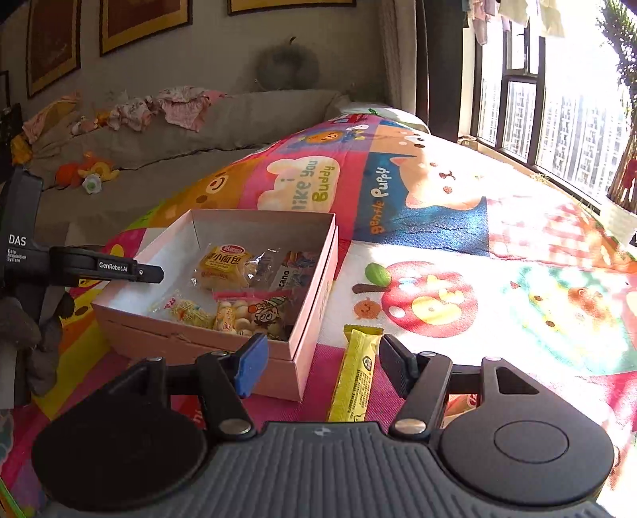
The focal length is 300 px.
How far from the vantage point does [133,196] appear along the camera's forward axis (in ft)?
3.079

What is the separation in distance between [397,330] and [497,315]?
0.120 meters

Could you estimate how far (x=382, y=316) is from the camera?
0.959 feet

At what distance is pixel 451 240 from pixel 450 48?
117.1 centimetres

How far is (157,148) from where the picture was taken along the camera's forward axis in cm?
128.6

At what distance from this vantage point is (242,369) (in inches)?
3.65

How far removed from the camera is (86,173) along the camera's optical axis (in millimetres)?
1075

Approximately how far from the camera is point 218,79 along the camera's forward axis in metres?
1.291

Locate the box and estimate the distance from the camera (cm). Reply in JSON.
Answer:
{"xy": [315, 303], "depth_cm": 23.4}

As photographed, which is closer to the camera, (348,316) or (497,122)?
(348,316)

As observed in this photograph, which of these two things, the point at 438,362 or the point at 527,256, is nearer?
the point at 438,362

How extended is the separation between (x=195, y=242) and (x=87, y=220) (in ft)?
2.959

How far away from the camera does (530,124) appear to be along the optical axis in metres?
2.197

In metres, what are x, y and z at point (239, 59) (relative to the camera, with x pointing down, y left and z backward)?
(-1.119, 0.441, -1.245)

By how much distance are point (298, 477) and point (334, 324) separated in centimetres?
24.3

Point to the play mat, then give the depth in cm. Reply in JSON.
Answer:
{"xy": [438, 247], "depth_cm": 39.0}

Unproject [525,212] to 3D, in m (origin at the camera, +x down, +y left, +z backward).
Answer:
(-0.090, -0.321, -0.386)

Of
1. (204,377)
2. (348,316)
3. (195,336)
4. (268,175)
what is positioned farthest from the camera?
(268,175)

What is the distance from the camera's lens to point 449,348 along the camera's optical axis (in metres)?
0.253
